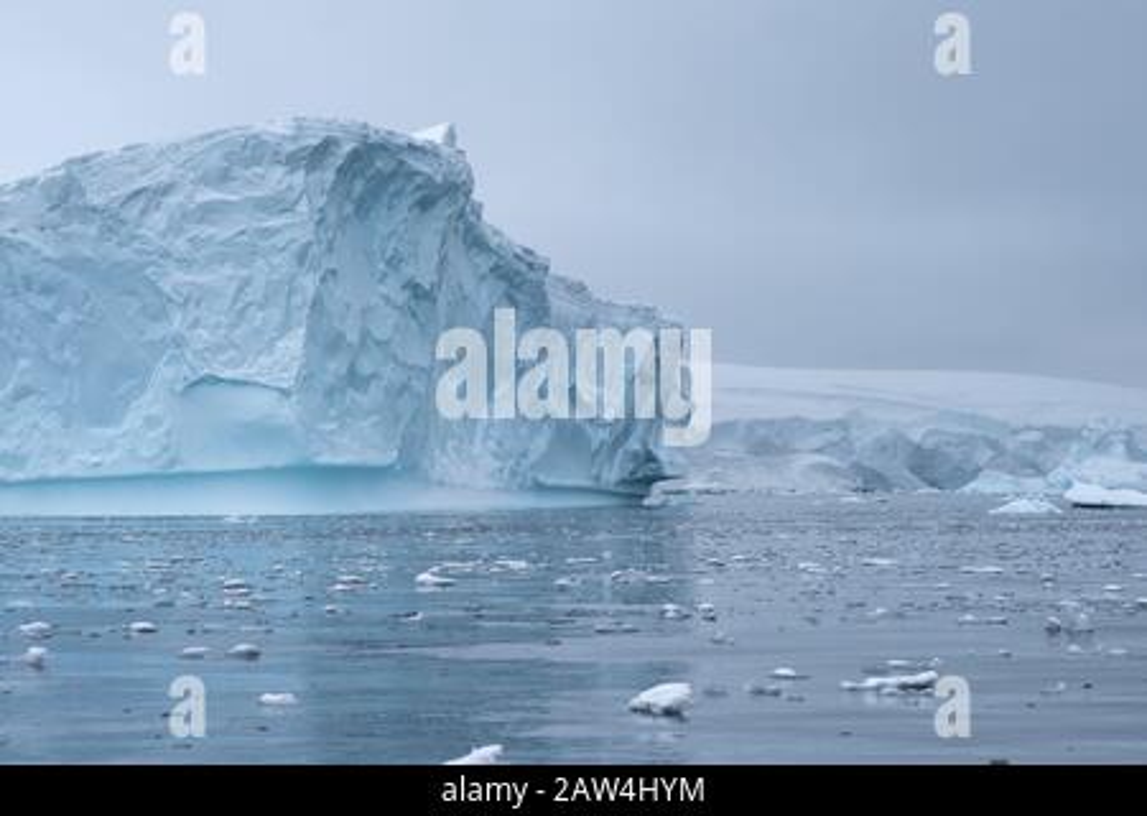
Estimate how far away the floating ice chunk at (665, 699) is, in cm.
881.2
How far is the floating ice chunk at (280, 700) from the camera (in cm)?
921.9
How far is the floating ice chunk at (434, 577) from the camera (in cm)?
1773.4
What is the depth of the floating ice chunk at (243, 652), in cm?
1131.6
